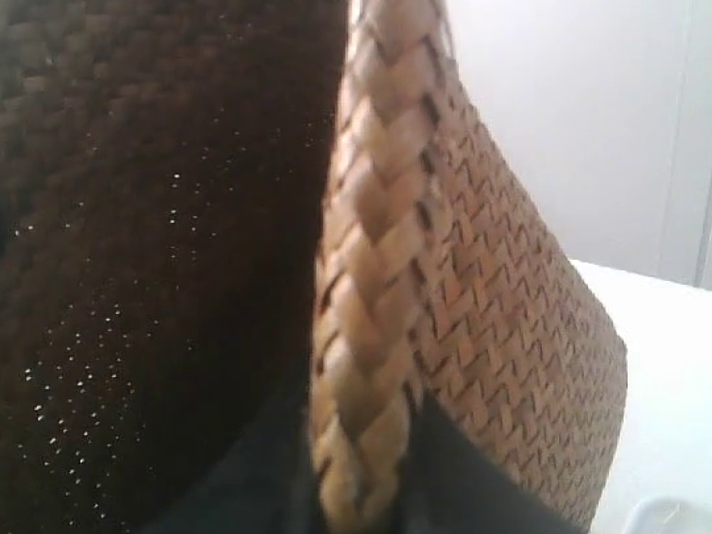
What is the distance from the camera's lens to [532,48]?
809 millimetres

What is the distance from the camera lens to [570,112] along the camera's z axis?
82.0 centimetres

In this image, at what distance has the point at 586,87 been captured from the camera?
791 millimetres

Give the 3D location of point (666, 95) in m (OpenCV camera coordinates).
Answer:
(0.353, -0.196, 0.743)

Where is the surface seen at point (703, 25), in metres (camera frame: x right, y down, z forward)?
(0.366, -0.255, 0.684)

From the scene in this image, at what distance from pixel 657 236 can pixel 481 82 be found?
0.984 feet

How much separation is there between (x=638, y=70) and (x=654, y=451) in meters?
0.442

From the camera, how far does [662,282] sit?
70.0 centimetres

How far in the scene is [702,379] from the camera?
0.579m

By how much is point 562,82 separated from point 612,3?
0.109m

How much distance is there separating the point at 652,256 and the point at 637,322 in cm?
23.2

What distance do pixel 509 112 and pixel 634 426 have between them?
1.550 feet

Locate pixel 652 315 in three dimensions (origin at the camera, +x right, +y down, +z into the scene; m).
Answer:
(0.291, 0.047, 0.654)

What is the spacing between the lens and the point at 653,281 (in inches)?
27.69

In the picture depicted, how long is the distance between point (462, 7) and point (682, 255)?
0.421 metres

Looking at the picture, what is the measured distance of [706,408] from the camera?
550mm

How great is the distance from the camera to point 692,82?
71.9 centimetres

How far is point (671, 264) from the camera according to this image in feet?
2.738
